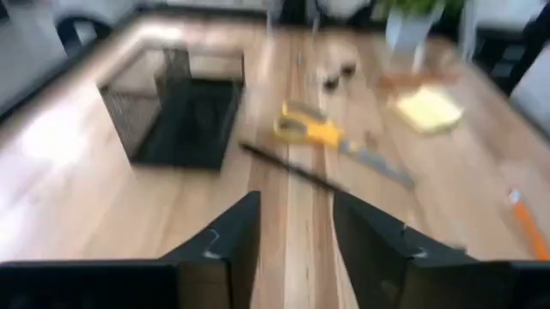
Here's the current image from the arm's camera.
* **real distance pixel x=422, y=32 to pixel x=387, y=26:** 3.3 in
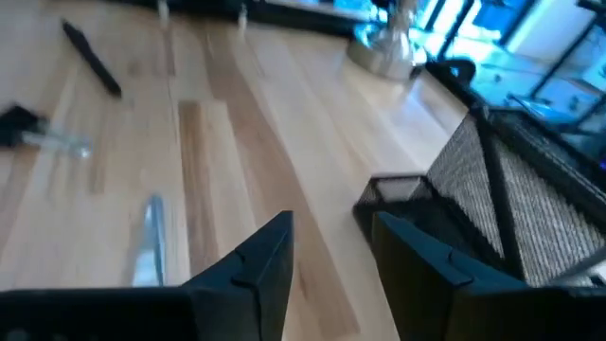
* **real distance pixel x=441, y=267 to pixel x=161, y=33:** 16.3 in
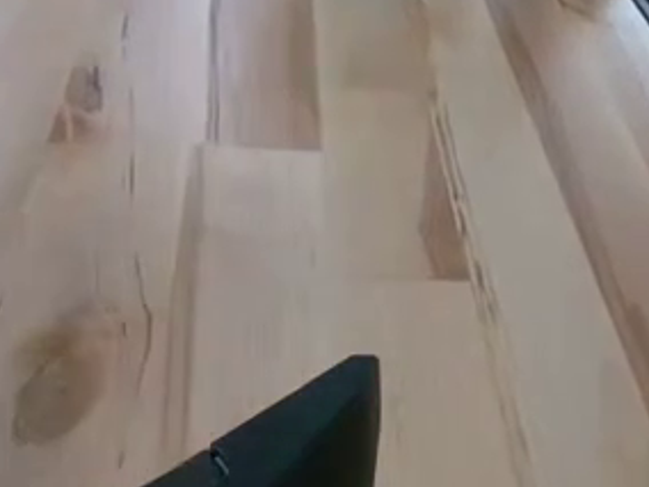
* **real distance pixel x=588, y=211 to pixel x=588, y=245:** 0.8 in
